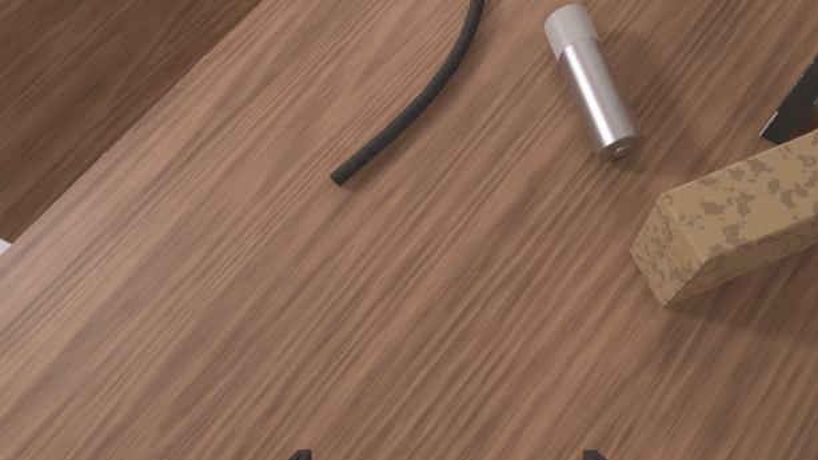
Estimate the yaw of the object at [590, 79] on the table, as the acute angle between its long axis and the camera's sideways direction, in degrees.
76°

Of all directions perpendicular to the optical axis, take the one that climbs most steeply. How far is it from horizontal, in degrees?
23°

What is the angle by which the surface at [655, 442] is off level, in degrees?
0°

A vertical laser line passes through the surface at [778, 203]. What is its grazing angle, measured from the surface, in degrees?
90°

